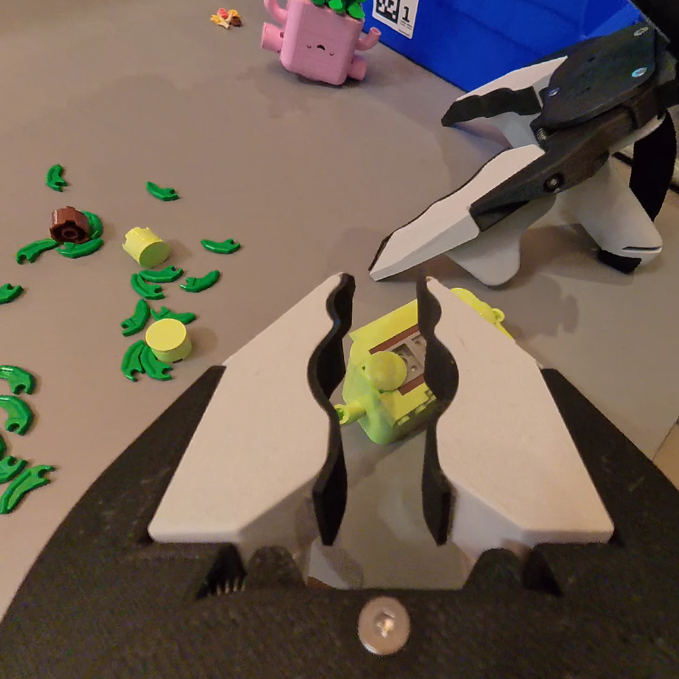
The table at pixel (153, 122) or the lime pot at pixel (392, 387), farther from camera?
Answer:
The table
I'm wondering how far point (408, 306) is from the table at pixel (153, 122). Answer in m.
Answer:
0.215 m
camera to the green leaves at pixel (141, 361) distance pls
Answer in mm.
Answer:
203 mm
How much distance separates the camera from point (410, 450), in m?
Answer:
0.192 m
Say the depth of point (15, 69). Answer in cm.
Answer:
29.9 cm
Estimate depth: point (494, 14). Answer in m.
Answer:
0.278 m
